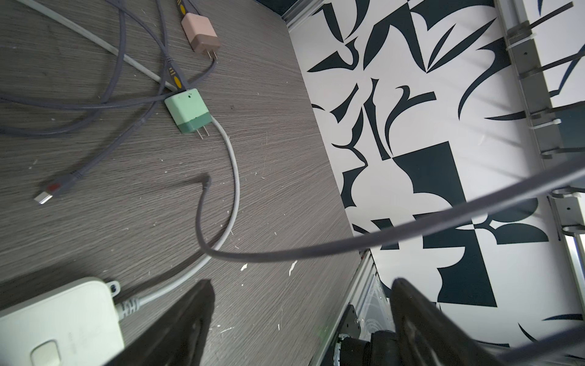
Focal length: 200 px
| range to the green charger @ column 186, row 104 | 0.263 meters |
